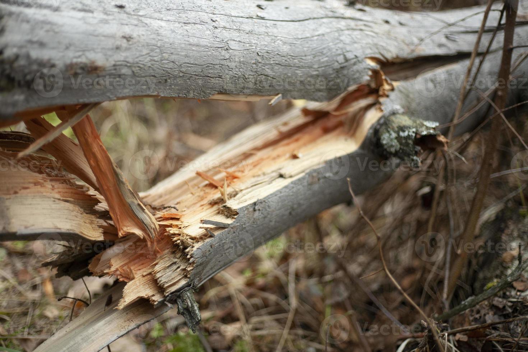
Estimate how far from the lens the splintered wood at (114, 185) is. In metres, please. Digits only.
0.411
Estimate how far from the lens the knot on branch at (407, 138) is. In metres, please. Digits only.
0.475
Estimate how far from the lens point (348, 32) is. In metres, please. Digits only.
0.519
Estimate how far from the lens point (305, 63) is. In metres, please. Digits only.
0.479
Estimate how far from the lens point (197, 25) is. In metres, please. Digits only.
0.402
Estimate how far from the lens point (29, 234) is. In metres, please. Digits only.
0.348
